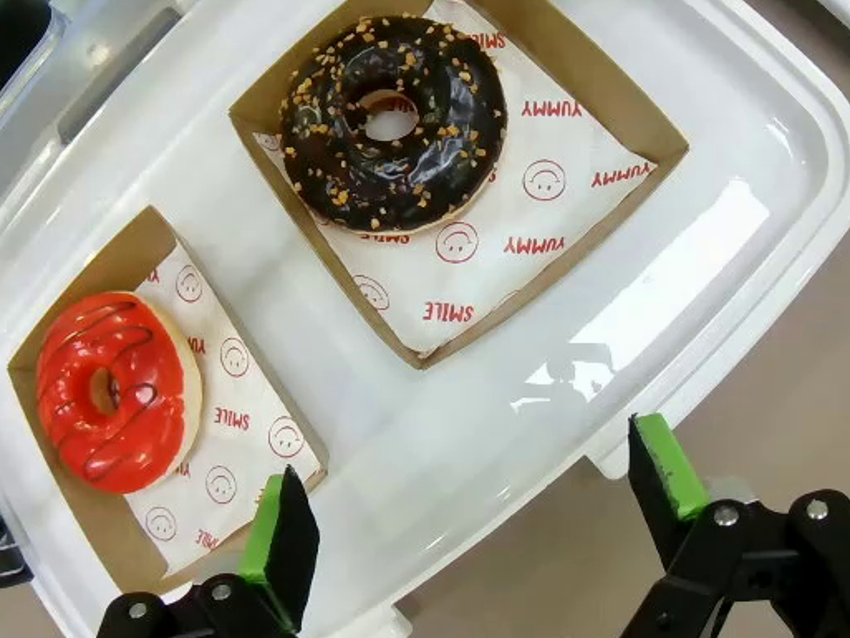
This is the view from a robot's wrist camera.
Query: In a mirror-image copy of this photo, is the red-glazed donut seen at (123, 449) to the left or right of the chocolate donut seen at (368, 184)?
Result: right
Query: Is the red-glazed donut seen at (123, 449) closer to the image's left edge than to its right edge?
Result: yes
Query: If this image were a map with north pointing up, which of the chocolate donut seen at (368, 184) or the red-glazed donut seen at (123, 449) would lie further north?
Result: the chocolate donut
Query: Reading the picture downward from its upper edge, which comes last, the chocolate donut seen at (368, 184) or the red-glazed donut seen at (123, 449)?
Result: the red-glazed donut
